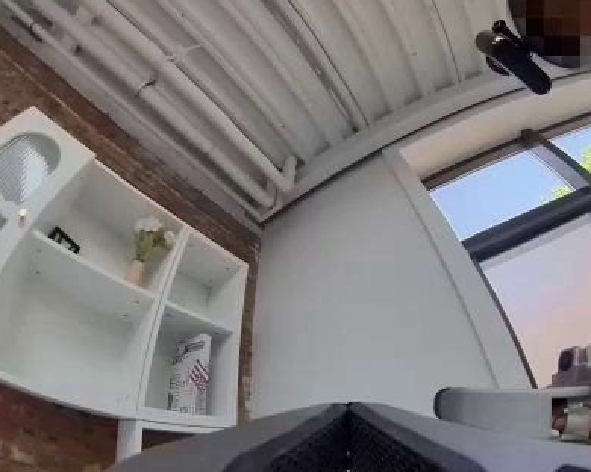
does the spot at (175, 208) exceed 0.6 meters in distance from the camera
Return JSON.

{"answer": true}

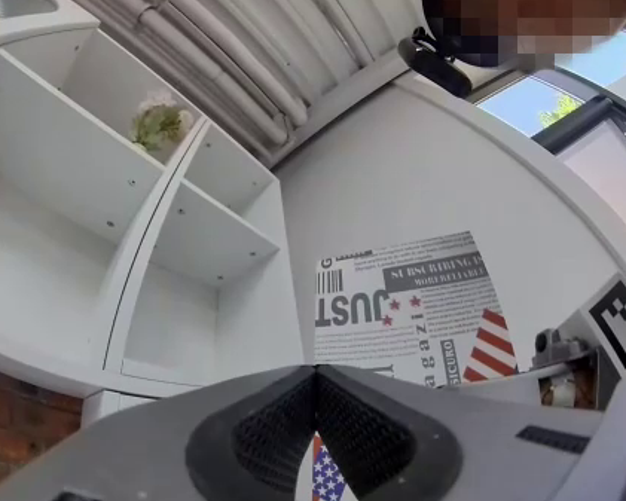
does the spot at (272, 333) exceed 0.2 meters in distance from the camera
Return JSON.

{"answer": true}

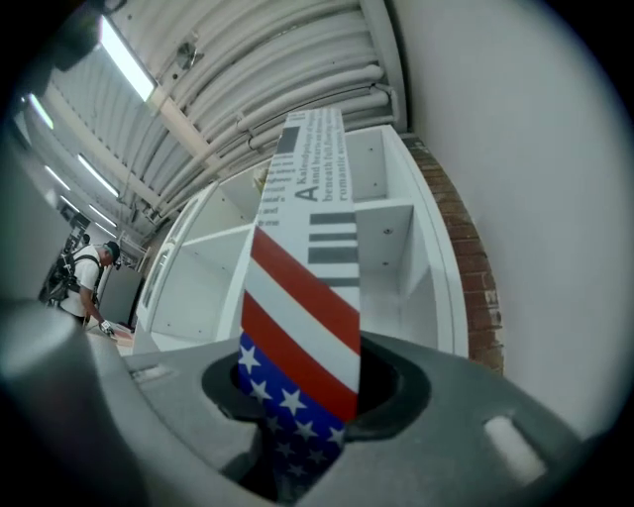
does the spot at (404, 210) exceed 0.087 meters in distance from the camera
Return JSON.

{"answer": true}

